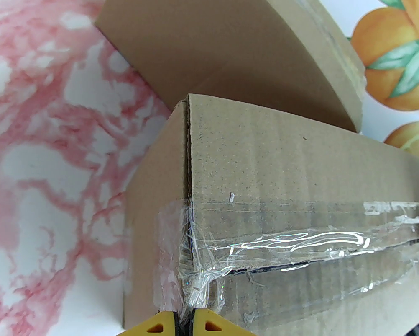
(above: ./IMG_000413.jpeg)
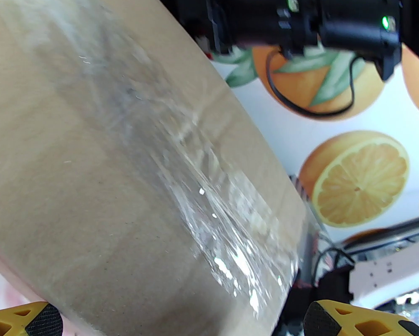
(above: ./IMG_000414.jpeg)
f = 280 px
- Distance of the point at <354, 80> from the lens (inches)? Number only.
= 18.4
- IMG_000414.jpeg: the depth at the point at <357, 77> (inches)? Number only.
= 18.2
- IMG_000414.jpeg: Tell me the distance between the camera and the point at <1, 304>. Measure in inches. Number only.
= 5.8
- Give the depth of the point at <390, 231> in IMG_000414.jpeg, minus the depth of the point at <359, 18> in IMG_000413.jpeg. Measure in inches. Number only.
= 4.8
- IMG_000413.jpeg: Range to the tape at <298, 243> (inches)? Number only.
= 4.4
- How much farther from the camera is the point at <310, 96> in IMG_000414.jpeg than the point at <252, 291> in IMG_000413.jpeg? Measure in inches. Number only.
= 16.7
